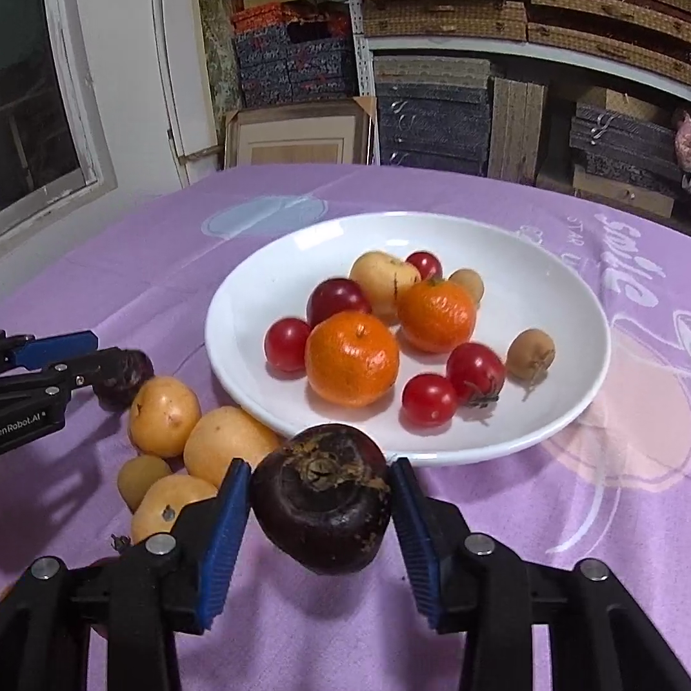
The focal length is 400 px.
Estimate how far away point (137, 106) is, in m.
1.108
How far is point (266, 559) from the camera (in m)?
0.160
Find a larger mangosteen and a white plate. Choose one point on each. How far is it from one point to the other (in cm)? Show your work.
Larger mangosteen: at (325, 508), depth ≈ 10.5 cm
White plate: at (260, 295), depth ≈ 28.7 cm
Difference in the image plane ≈ 10.3 cm
Depth difference = 28.7 − 10.5 = 18.2 cm
Straight-line distance = √(difference in the image plane² + depth difference²) = √(10.3² + 18.2²) = 20.9 cm
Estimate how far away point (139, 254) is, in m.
0.439
